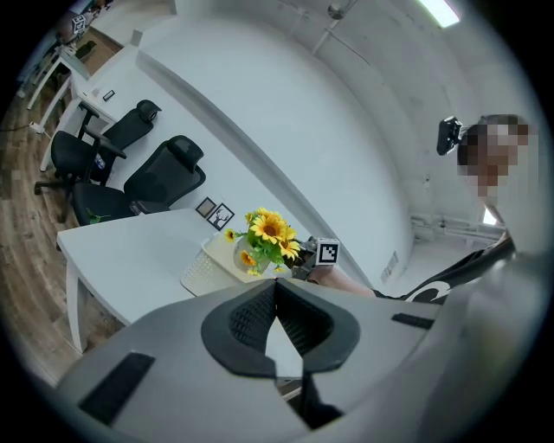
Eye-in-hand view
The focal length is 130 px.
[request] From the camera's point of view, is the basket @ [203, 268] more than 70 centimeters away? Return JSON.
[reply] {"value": false}
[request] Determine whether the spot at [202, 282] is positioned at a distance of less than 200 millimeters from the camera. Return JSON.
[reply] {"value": false}
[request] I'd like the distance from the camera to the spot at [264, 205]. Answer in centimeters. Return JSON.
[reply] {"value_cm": 114.7}
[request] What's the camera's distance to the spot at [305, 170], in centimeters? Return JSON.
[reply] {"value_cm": 106.5}
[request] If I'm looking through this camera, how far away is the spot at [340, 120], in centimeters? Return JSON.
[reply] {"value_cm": 112.0}
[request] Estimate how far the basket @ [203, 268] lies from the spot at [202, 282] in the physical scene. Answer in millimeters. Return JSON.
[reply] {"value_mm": 44}
